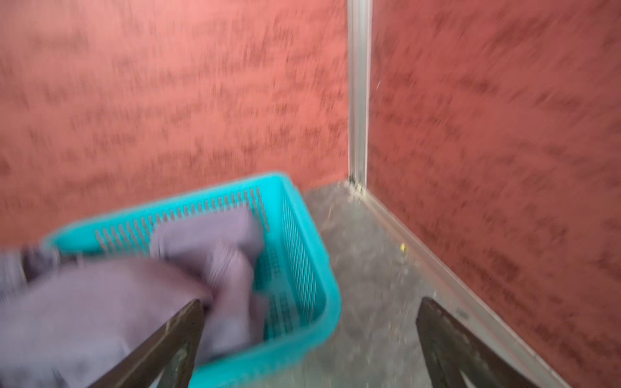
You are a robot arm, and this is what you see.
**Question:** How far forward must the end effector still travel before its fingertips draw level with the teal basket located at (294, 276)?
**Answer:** 16.0 centimeters

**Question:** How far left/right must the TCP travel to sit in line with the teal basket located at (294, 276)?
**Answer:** left: 1.4 centimeters

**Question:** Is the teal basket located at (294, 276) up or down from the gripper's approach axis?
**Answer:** down

